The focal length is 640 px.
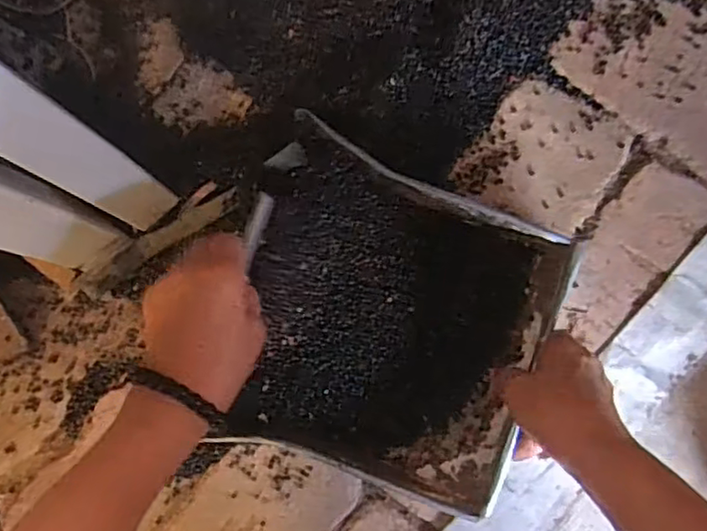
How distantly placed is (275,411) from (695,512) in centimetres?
28.8

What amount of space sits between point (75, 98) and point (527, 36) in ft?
1.233

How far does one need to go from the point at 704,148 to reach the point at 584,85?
4.10 inches

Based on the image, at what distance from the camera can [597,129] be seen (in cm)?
52.2

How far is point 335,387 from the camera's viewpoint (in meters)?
0.495

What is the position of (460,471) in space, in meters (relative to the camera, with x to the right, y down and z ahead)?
(0.081, 0.159, 0.483)

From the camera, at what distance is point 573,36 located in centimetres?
53.3

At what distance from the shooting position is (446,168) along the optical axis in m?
0.528

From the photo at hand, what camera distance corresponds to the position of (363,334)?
50.1 centimetres

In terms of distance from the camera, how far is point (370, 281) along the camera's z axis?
1.658 feet

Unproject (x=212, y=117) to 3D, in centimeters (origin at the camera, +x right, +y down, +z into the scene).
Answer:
(-11.9, -12.2, 55.0)

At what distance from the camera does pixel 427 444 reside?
49.1 cm

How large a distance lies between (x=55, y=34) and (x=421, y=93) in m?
0.318

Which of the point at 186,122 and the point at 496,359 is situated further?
the point at 186,122

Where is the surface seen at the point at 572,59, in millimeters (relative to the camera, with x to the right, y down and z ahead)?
(171, -160, 531)

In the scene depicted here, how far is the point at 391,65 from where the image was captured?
535 millimetres

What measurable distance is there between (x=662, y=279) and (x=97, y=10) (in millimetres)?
516

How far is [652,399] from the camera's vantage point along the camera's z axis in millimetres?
496

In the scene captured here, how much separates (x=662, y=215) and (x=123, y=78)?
17.77 inches

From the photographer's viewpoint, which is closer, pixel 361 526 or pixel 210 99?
pixel 361 526
